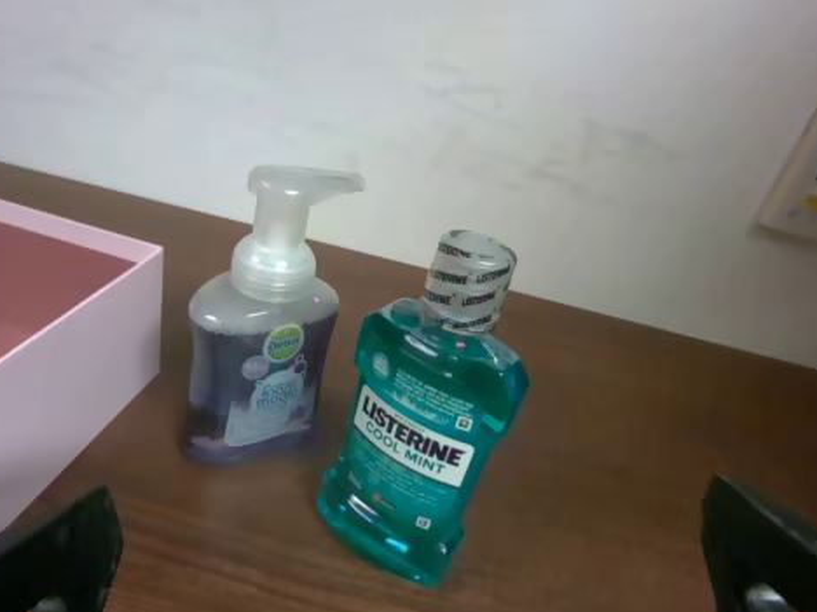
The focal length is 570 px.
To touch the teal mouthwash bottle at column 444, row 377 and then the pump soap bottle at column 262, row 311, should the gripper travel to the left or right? Left
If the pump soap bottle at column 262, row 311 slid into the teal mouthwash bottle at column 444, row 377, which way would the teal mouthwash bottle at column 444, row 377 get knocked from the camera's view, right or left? Right
